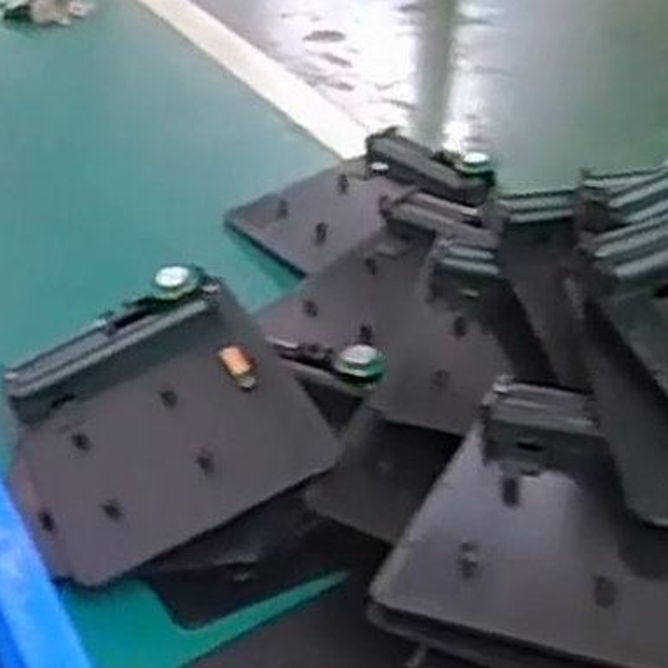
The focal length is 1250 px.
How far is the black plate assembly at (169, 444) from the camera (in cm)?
51.3
